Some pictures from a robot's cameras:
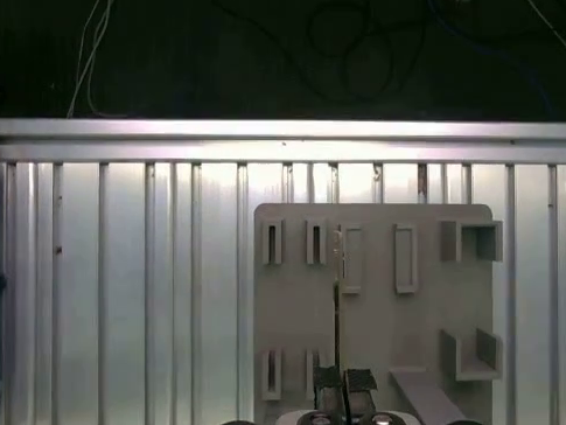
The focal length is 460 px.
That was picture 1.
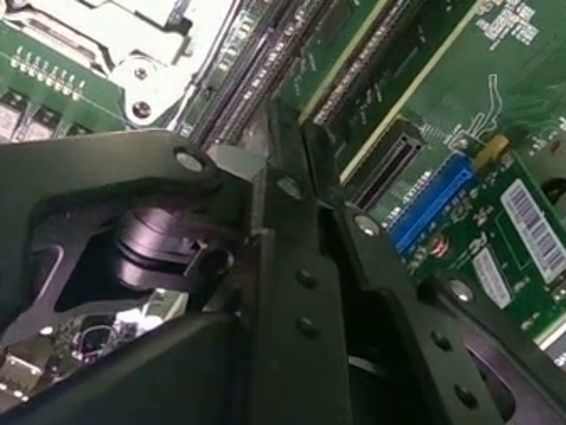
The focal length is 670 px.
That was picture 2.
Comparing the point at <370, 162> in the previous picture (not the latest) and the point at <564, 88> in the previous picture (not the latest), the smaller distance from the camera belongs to the point at <370, 162> in the previous picture (not the latest).
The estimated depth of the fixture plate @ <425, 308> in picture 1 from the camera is 39.3 cm.
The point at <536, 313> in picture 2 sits 14.1 cm from the camera.
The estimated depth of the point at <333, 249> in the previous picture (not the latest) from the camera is 39.1 cm.
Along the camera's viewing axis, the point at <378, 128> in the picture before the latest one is 40.5 cm out.
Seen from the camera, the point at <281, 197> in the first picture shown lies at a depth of 40.6 cm.
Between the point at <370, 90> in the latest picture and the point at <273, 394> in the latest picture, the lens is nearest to the point at <273, 394> in the latest picture.
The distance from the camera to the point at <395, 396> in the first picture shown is 39.2 cm.
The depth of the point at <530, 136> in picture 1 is 40.1 cm.
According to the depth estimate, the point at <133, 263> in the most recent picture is 11.3 cm from the camera.
